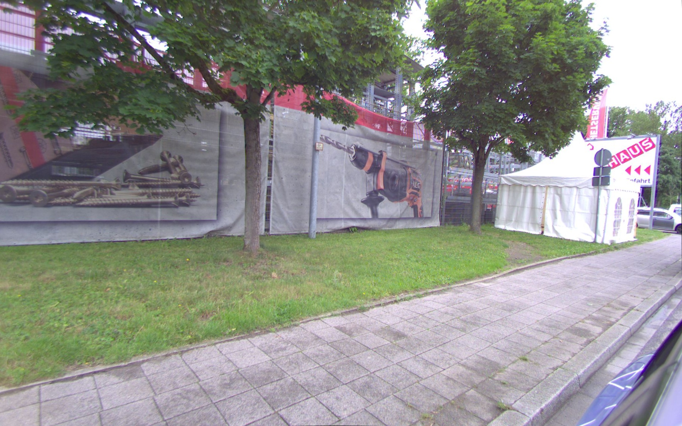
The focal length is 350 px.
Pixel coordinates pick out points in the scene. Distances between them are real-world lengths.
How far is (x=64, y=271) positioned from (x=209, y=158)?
411 centimetres

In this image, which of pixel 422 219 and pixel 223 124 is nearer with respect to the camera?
pixel 223 124

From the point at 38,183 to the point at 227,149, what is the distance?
3.62 m

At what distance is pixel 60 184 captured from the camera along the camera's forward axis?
651 cm

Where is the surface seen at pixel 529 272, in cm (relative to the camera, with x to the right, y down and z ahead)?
(388, 123, 709)

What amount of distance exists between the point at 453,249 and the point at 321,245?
3.33m

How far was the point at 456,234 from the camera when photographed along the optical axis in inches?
446

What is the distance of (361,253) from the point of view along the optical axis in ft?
25.3

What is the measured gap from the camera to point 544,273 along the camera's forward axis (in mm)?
7119

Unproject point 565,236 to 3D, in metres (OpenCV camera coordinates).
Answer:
(8.42, 0.99, 12.98)

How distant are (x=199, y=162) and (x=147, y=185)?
120cm

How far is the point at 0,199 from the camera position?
6.03 meters

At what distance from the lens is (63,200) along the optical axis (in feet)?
21.6

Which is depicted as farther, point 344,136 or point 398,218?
point 398,218

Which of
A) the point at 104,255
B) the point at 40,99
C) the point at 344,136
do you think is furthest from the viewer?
the point at 344,136

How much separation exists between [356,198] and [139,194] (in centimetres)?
621

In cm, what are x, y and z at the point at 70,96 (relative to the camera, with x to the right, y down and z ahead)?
(-324, -132, 429)

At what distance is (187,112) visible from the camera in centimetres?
512

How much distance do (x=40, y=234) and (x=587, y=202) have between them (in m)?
16.0

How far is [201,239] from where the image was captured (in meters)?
7.99

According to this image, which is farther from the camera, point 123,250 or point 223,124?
point 223,124

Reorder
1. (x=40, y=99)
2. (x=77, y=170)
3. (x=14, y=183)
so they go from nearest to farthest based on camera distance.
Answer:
(x=40, y=99), (x=14, y=183), (x=77, y=170)

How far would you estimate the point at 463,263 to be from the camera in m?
7.15
